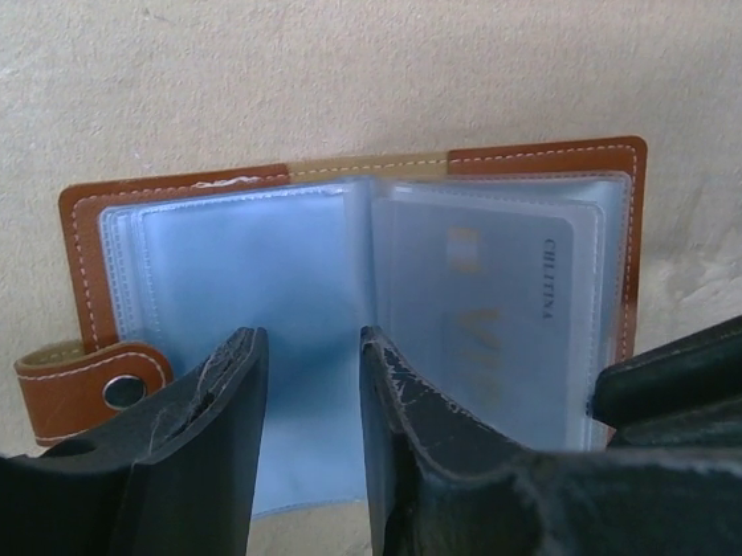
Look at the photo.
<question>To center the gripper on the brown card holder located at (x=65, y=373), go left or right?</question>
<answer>Left.</answer>
